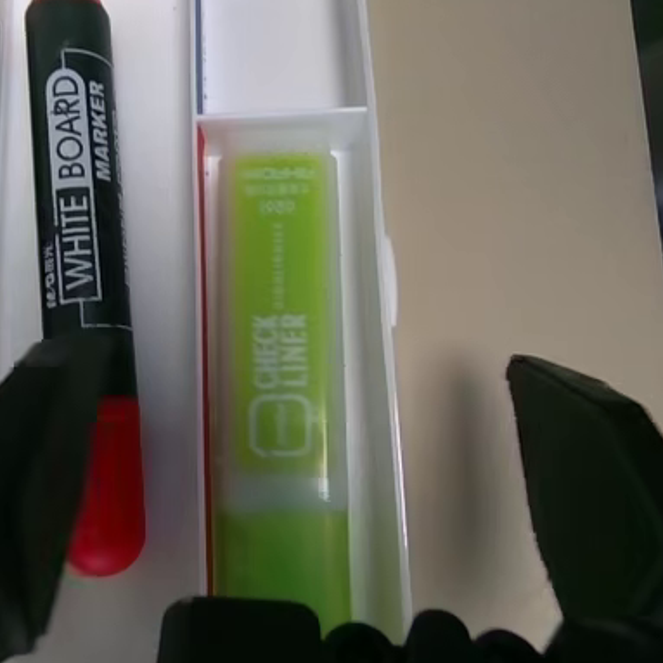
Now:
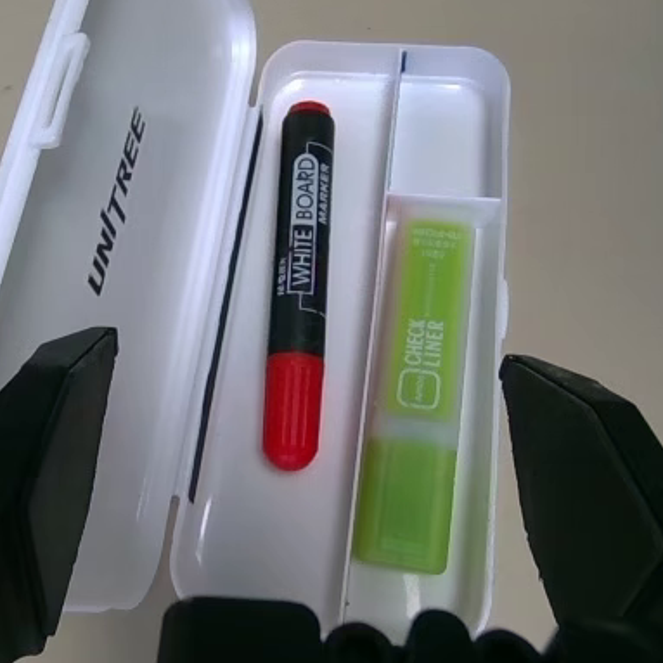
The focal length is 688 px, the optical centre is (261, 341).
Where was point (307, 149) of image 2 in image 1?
[63, 62]
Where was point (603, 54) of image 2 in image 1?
out of view
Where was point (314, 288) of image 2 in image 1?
[101, 288]
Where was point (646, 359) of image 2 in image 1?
[591, 317]
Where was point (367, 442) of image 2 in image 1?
[216, 515]
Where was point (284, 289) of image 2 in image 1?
[56, 298]
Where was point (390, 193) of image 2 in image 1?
[203, 116]
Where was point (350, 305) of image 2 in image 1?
[168, 299]
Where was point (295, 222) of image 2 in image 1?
[58, 185]
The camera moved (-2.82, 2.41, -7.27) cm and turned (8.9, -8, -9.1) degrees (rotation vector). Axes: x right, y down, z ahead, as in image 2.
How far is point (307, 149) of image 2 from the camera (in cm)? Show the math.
In image 1: (63, 62)
Lens distortion: small
Corrected for the turn = (63, 62) rotated by (-8.9, 8, 9.1) degrees = (205, 167)
Parallax in x = 205 − 307 = -102 px
Pixels from centre = 205 − 261 = -56 px
Depth = (focal length × move right − pixels from centre × move ahead) ÷ parallax = (688 × (-2.82) − (-56) × (-7.27)) ÷ (-102) = (-1940.16 − 407.12) ÷ (-102) = -2347.28 ÷ (-102) = 23.0 cm
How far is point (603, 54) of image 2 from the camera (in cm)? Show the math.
In image 1: out of view, so can't triangulate
Estimated depth ≈ 24.8 cm
